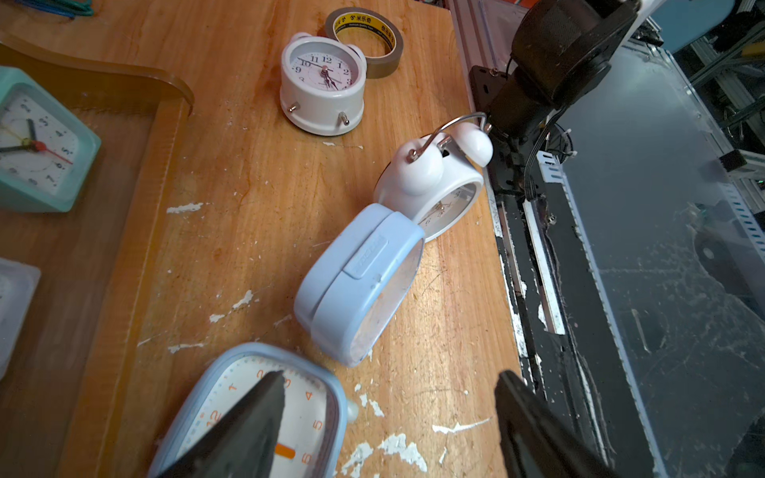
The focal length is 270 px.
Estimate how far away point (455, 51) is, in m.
0.404
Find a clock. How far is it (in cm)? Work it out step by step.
Position in the image: (322, 65)
Edge pixels: (318, 134), (326, 37)
Size in pixels = √((326 - 318)² + (134 - 37)²) = 97 px
Actual size ≈ 9.2 cm
Depth = focal length × actual size / size in pixels = 270 × 9.2 / 97 = 25.6 cm
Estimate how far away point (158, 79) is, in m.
0.219
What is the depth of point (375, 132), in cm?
30.5
